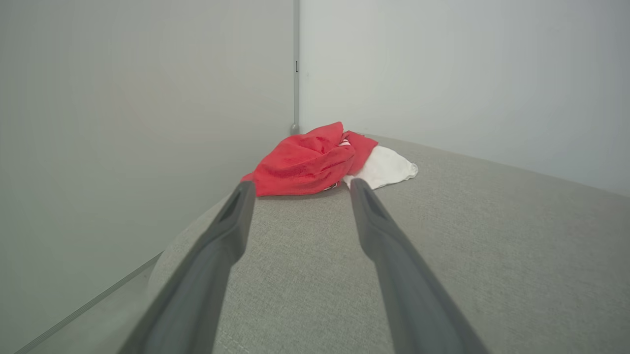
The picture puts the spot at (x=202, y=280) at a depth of 6cm.
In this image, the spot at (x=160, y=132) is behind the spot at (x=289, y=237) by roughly 20cm.
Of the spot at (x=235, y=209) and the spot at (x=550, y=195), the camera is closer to the spot at (x=235, y=209).
